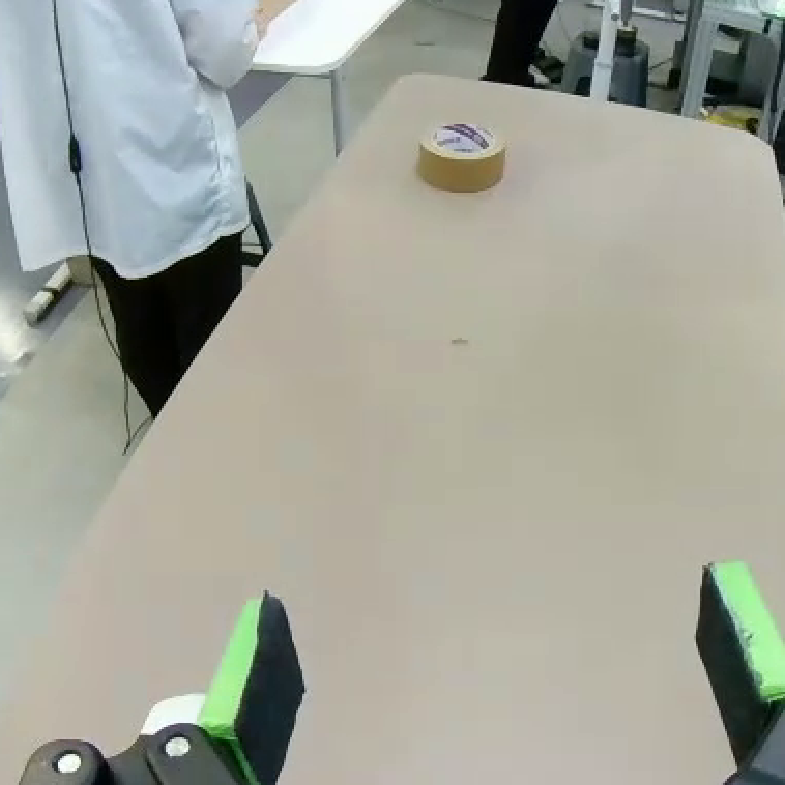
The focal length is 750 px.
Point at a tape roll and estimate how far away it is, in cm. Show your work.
Position in the image: (460, 156)
Opposite edges: (419, 157), (504, 157)
Span in the image = 504 - 419 = 85 px
Physical span ~ 10.5 cm
Distance from the camera = focal length * physical span / span in the image = 750 * 10.5 / 85 = 92.6 cm
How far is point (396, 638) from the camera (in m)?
0.525
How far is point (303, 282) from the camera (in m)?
0.787
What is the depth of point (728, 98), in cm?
272.7
